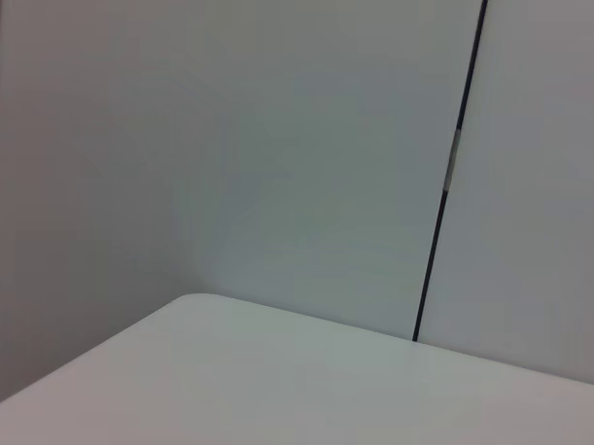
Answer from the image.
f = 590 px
(1) Pixel <111, 119> is it farther from camera than pixel <564, 296>? Reply YES or NO.
Solution: YES.
(2) In the actual world, pixel <233, 177> is how far from pixel <564, 296>? Tell me briefly.
Solution: 10.6 in
(3) Distance from camera to pixel <469, 83>: does it exceed 40 in? Reply YES or NO.
Solution: NO.
(4) Depth reading at pixel <193, 15>? Tell me briefly.
Solution: Close to 18.7 in.
(5) Estimate depth: pixel <233, 177>. Tell me briefly.
Solution: 19.3 in, roughly.
(6) Checking: how far is pixel <588, 321> from my camera right now? Tell me briefly.
Solution: Approximately 17.4 in.
(7) How far are pixel <588, 321> and pixel <111, 119> from each other? Tell me briefly.
Solution: It comes to 16.2 in.
(8) How far off is pixel <475, 211> from whoever took this picture? Tell me briefly.
Solution: About 17.6 in from the camera.
